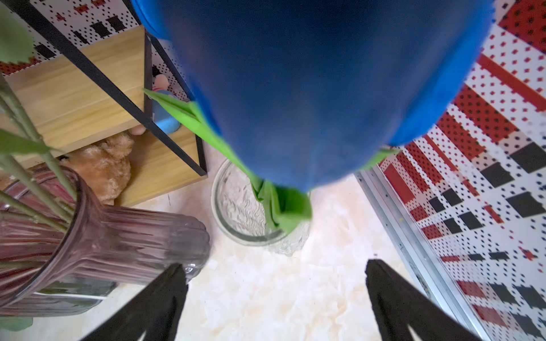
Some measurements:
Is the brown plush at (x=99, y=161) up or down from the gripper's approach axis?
down
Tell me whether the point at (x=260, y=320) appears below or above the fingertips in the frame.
below
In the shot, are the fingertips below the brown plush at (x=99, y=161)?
yes
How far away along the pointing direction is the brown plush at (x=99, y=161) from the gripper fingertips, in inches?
8.7 inches
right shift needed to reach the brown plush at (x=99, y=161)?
no
